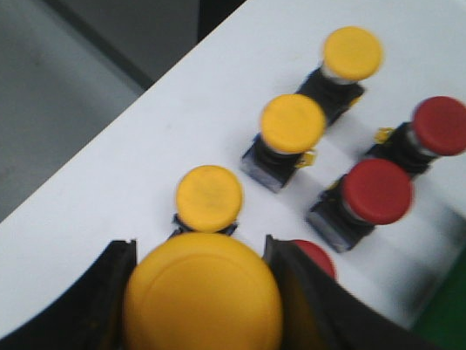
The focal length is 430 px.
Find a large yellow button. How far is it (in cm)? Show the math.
Pixel: (204, 312)
Edge pixels: (124, 315), (281, 315)
Apparent span = 281 − 124 = 157 px
True span ≈ 3.7 cm
Distance from the camera = focal length × true span / apparent span = 430 × 3.7 / 157 = 10.1 cm
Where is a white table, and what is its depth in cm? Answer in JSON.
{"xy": [94, 243], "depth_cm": 29.6}
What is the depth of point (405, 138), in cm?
26.8
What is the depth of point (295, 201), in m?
0.311
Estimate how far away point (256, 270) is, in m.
0.103
